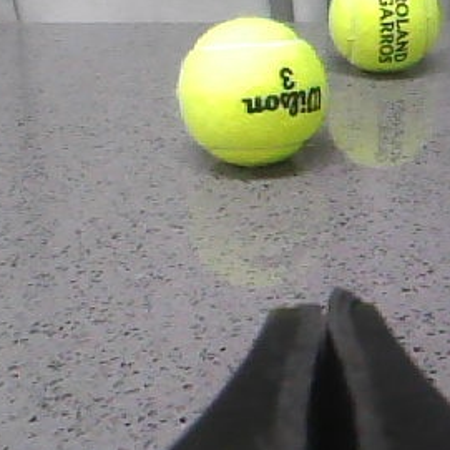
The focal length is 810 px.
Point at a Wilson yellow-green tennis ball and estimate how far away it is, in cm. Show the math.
Position in the image: (251, 88)
Opposite edges: (198, 38), (303, 143)
Span in pixels = sqrt((303 - 198)**2 + (143 - 38)**2) = 148 px
Real span ~ 6.6 cm
Depth = focal length * real span / span in pixels = 810 * 6.6 / 148 = 36.1 cm
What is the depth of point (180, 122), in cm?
44.0
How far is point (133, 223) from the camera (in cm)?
33.4
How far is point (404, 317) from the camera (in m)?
0.269
